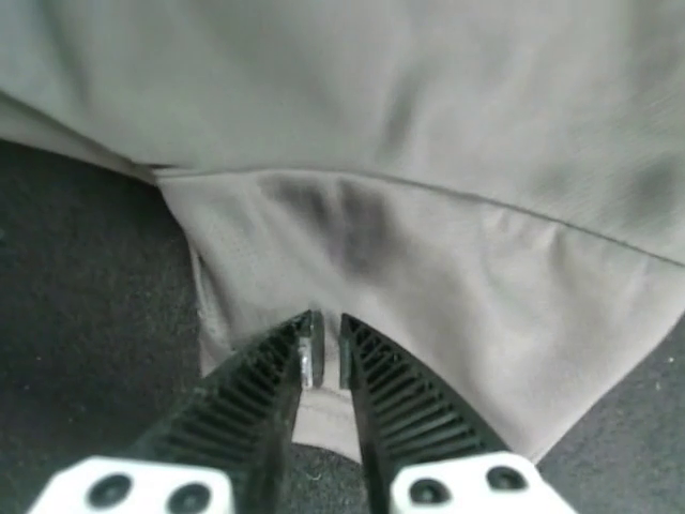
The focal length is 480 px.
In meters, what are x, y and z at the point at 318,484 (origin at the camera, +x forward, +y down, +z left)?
(0.171, 0.082, 0.006)

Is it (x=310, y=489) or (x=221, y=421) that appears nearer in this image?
(x=221, y=421)

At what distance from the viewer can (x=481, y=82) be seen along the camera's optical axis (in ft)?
0.452

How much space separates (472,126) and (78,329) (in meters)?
0.137

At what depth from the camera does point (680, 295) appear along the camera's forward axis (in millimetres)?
141

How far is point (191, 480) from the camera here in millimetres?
75

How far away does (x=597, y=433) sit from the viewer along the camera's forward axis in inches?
6.47

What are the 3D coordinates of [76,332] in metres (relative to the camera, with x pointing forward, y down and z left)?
(0.157, 0.027, 0.084)

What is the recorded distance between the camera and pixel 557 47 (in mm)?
138

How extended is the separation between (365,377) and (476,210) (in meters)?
0.065

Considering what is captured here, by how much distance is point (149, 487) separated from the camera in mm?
74

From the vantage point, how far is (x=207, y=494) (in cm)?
7.4

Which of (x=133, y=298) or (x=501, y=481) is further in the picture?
(x=133, y=298)

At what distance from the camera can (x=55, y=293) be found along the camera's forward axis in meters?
0.154

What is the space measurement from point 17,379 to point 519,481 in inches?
6.22

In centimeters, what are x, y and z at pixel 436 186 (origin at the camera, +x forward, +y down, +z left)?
(14.2, -1.8, -2.9)

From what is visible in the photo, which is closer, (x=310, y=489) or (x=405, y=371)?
(x=405, y=371)

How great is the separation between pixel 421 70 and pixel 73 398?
0.152 m

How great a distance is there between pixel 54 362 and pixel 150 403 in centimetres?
3.3

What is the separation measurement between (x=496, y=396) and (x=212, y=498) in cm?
10.3

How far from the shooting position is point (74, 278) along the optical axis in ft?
0.501
